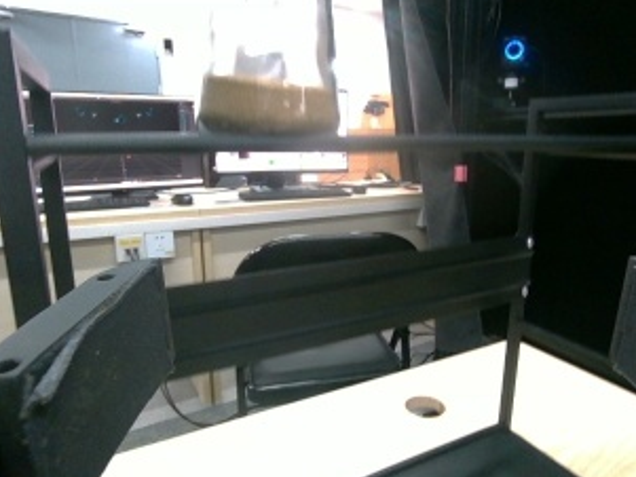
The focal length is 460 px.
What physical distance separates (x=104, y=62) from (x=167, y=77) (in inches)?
16.04

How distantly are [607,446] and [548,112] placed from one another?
347 millimetres

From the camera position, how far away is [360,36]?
3795 mm

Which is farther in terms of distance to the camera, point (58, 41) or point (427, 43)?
point (58, 41)

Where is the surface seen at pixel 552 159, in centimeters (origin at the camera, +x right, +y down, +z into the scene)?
(76.7, -25.9, 145.7)

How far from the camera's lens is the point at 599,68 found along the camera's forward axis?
1201mm

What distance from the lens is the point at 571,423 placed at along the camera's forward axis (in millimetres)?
499

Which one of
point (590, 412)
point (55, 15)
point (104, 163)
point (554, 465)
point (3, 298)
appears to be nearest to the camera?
point (554, 465)

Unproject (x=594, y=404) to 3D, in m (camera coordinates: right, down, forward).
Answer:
(0.338, 0.202, 0.537)

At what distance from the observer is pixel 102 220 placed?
1.42 meters

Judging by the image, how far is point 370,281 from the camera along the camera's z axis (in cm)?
32.6

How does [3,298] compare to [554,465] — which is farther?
[3,298]

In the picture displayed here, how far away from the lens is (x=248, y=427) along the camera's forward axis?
520mm

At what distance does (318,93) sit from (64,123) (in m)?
1.69

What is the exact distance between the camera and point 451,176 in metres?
1.61

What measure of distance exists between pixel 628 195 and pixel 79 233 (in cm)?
157.7

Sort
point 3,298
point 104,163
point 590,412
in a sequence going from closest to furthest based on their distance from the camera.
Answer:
point 590,412
point 3,298
point 104,163

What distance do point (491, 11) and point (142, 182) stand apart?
1368mm

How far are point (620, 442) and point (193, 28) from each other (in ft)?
11.83

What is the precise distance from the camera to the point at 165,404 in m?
1.64

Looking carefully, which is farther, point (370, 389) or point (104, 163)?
point (104, 163)

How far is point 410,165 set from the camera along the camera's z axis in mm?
2065

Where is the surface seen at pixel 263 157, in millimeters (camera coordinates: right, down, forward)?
(-223, -335, 1918)
